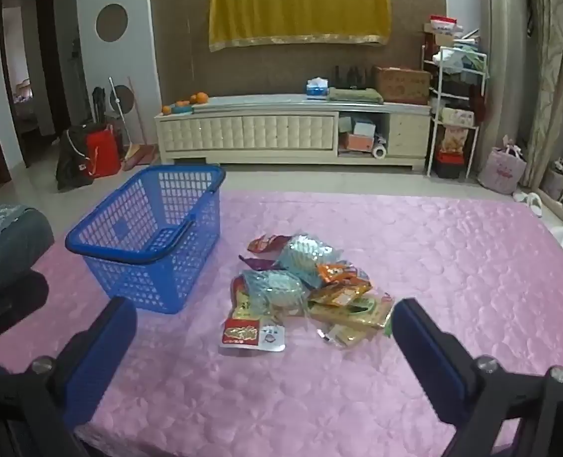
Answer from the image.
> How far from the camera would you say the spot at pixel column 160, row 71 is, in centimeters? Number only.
184.4
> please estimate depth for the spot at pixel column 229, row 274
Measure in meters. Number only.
0.469
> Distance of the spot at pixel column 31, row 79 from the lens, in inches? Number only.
98.0
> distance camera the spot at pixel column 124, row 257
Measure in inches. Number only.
12.3
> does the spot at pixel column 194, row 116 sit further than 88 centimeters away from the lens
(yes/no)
Yes.
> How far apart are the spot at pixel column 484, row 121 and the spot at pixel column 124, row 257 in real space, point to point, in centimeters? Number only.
195.7
